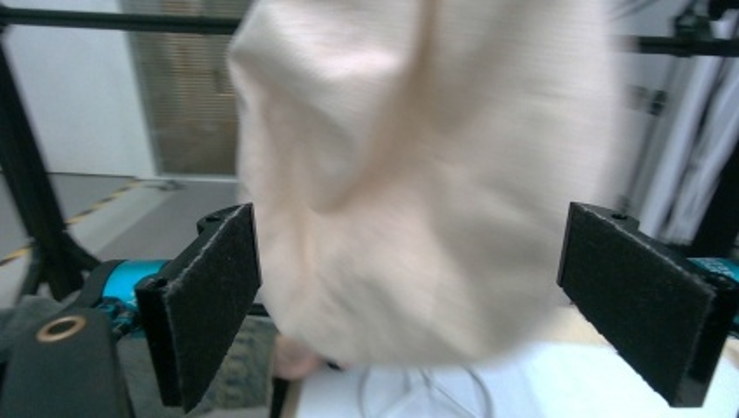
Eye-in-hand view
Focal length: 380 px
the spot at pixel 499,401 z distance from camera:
397 mm
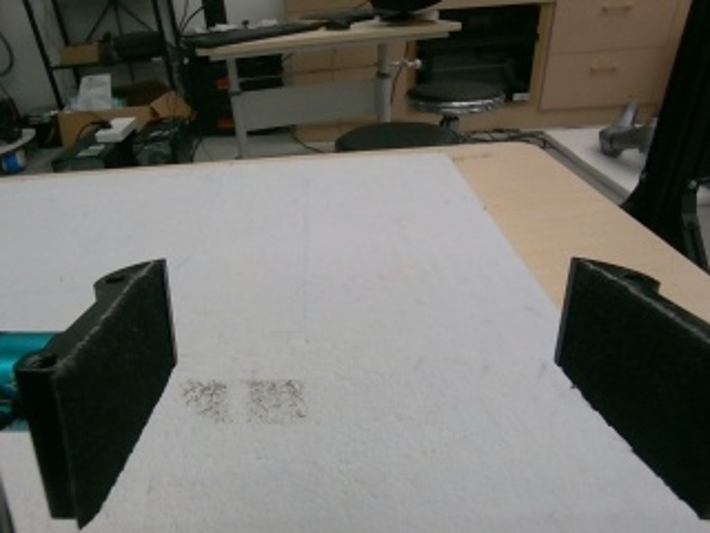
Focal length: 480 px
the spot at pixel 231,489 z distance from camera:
159 mm
